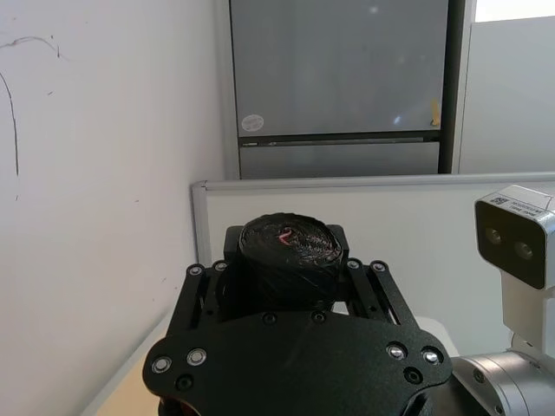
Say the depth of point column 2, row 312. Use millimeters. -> 332mm, roughly.
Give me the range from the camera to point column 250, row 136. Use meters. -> Maybe 0.984m.
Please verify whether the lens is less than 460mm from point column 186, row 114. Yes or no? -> No.
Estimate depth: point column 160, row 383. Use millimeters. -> Roughly 97mm from the viewpoint.
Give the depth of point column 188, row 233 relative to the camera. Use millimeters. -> Depth: 766mm.
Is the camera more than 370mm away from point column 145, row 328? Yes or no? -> Yes.
